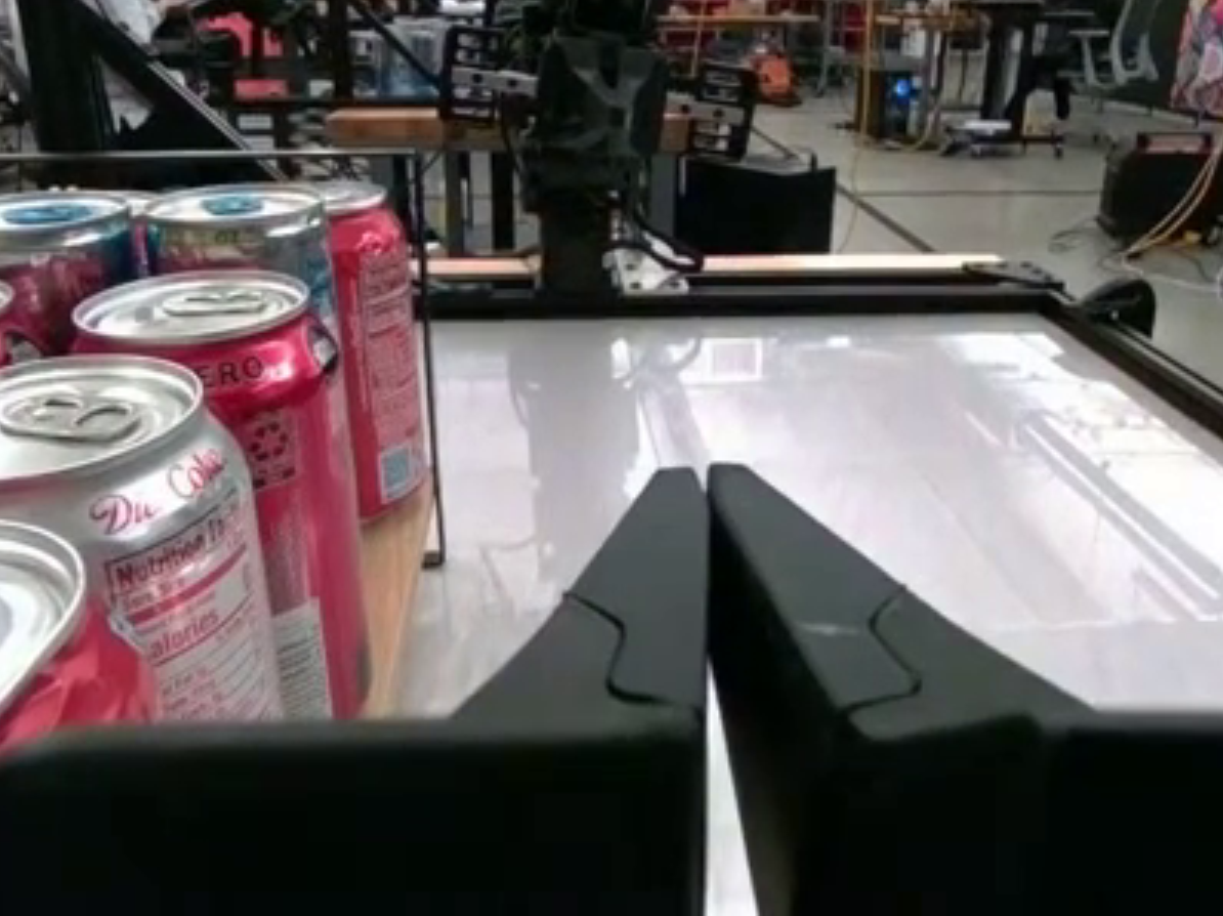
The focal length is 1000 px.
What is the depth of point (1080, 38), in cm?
538.4
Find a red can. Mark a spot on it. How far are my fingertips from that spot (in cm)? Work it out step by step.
Where the fingertips would meet: at (690, 532), depth ≈ 10.9 cm
Red can: at (222, 321), depth ≈ 22.6 cm
Forward = object depth − fingertip depth = 22.6 − 10.9 = 11.7 cm
Right of the fingertips ≈ -9.4 cm
Down from the fingertips ≈ -2.8 cm
Straight-line distance = √(forward² + right² + down²) = √(11.7² + (-9.4)² + (-2.8)²) = 15.3 cm
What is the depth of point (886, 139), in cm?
567.6
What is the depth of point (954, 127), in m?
5.534
